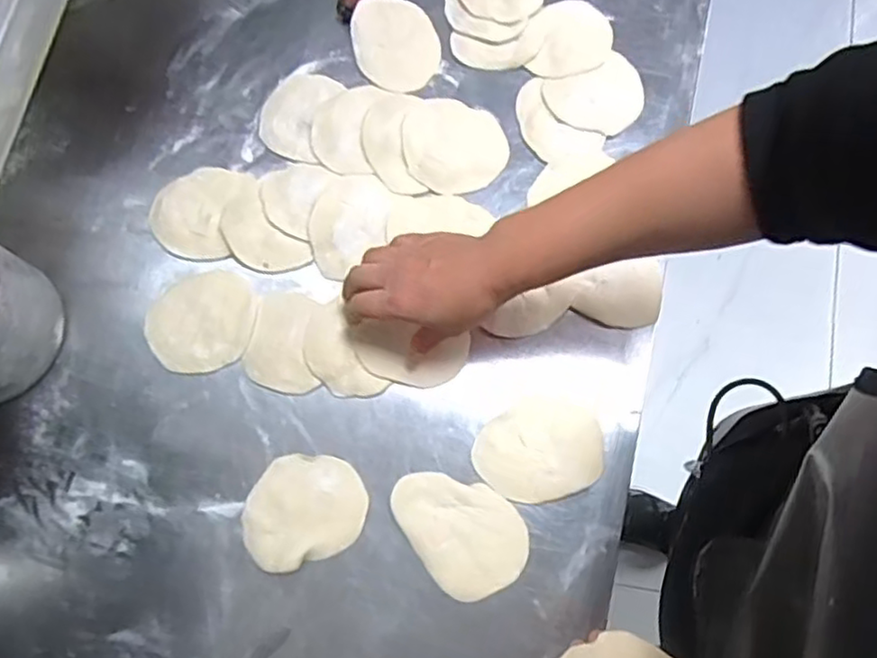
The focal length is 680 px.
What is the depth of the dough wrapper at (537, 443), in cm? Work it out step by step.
Edges: (470, 452), (604, 452)
Physical size ≈ 11.7 cm
Apparent size = 604 - 470 = 134 px
Distance = focal length * physical size / apparent size = 680 * 11.7 / 134 = 59.4 cm
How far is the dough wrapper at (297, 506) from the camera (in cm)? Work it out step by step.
Edges: (242, 513), (367, 513)
Physical size ≈ 10.7 cm
Apparent size = 367 - 242 = 125 px
Distance = focal length * physical size / apparent size = 680 * 10.7 / 125 = 58.2 cm
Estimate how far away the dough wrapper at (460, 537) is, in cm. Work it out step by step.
Edges: (419, 472), (496, 593)
Physical size ≈ 12.3 cm
Apparent size = sqrt((496 - 419)^2 + (593 - 472)^2) = 143 px
Distance = focal length * physical size / apparent size = 680 * 12.3 / 143 = 58.5 cm
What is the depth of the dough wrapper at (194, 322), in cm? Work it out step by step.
Edges: (144, 322), (254, 322)
Physical size ≈ 10.1 cm
Apparent size = 254 - 144 = 110 px
Distance = focal length * physical size / apparent size = 680 * 10.1 / 110 = 62.4 cm
